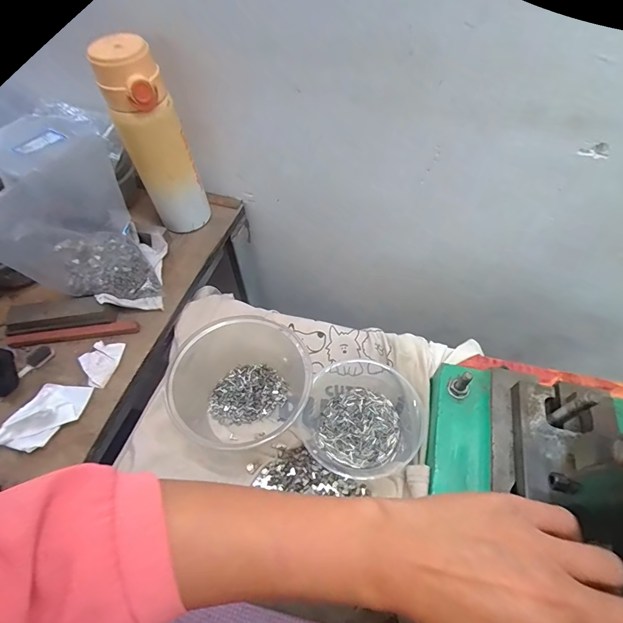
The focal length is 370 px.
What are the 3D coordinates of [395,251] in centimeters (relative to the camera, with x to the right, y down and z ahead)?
(13.3, -9.5, 59.2)

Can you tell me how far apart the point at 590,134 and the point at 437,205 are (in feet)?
0.543

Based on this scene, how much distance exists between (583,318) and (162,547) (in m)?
0.585

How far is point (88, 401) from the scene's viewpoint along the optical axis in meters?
0.402

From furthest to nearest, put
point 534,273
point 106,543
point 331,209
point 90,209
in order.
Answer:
point 331,209 > point 534,273 > point 90,209 > point 106,543

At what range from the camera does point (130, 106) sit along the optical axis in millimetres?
389

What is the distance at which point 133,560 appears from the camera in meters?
0.182

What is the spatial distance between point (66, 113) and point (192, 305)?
1.044 feet

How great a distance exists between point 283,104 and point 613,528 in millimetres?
502

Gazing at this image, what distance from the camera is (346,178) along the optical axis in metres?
0.527

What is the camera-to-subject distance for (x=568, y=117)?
340 millimetres

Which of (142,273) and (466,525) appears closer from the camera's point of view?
(466,525)

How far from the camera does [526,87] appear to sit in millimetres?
332

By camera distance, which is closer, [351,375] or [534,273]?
[351,375]

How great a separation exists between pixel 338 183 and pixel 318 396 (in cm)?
30.5

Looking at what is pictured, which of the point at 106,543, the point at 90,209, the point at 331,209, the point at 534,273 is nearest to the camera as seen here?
the point at 106,543

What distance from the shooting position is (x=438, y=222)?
502 millimetres

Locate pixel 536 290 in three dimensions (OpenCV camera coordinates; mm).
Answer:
(321, -31, 532)

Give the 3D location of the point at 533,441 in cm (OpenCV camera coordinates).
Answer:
(19.1, 11.2, 32.2)

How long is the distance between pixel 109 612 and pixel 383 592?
0.436ft

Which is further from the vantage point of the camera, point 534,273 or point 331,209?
point 331,209

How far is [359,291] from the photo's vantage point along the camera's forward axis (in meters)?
0.679

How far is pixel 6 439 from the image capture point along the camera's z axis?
37.0 cm
